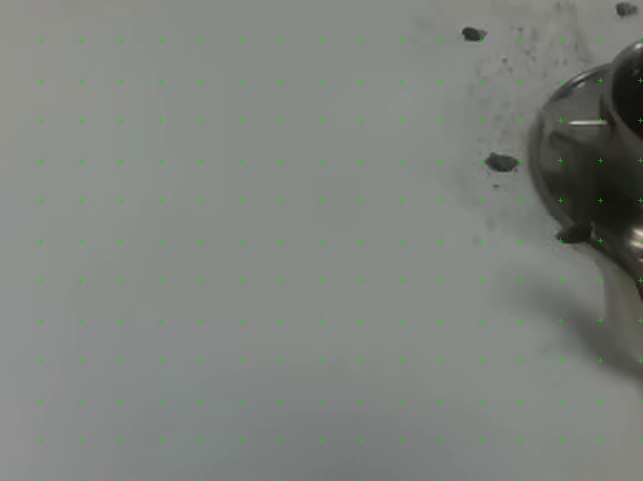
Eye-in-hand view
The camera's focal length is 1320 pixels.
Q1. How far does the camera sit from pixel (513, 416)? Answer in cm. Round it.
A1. 40

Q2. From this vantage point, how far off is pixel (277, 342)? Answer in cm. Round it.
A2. 41

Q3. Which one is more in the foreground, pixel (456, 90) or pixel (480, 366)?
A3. pixel (480, 366)

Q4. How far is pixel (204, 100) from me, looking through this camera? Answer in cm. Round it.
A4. 47

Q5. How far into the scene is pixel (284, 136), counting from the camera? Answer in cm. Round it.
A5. 47

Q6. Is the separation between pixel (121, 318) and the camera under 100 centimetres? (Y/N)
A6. Y

